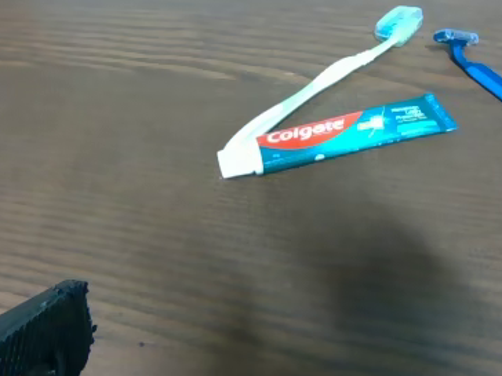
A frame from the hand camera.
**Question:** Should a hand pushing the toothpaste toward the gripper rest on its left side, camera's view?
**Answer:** no

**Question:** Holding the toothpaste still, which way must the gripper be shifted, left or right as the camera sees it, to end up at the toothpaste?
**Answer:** right

